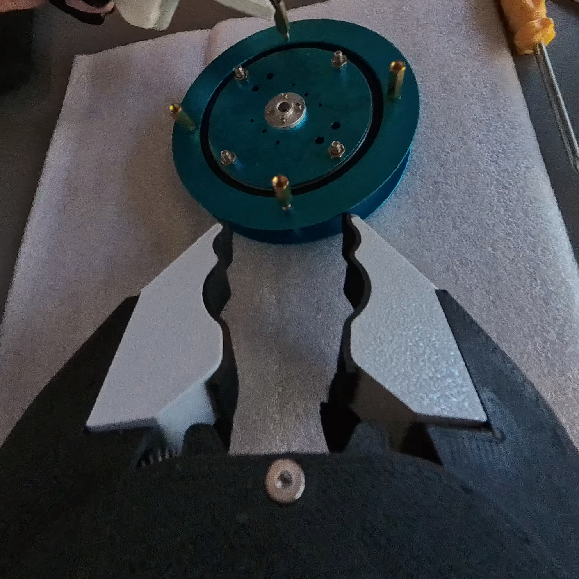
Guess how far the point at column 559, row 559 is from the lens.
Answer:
5.0 centimetres
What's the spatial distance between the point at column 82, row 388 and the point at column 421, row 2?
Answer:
24.8 centimetres
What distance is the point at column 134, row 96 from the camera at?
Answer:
20.6 centimetres
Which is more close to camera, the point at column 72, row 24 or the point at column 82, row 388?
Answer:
the point at column 82, row 388
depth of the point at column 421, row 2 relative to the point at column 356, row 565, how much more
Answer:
12.8 centimetres
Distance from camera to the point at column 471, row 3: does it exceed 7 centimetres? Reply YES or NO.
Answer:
YES
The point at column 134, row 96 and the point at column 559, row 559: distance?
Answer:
26.8 centimetres
